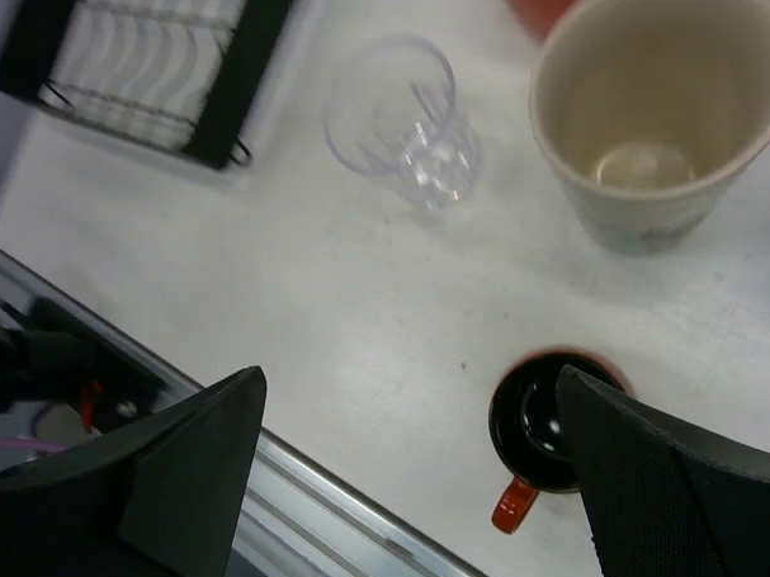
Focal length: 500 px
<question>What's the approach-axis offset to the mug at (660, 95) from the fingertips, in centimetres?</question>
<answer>16.0 cm ahead.</answer>
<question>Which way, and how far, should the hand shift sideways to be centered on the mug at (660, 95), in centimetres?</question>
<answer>It's 12.6 cm to the right.</answer>
